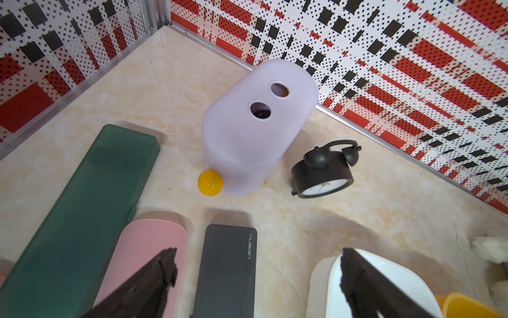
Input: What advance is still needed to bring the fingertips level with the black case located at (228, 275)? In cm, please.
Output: 6.8 cm
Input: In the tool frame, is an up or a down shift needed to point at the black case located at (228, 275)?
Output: down
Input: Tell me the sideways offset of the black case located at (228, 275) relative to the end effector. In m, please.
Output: left by 0.034 m
